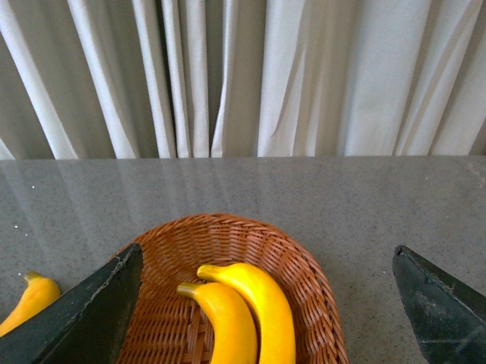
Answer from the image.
Question: Does reaching the basket at [169, 330] mean moving the hand left or right? Reply in plain English.
Answer: It's left for the basket at [169, 330].

Question: if the hand moves 0.055m straight ahead, does it still fall short of the basket at [169, 330]
Answer: Yes.

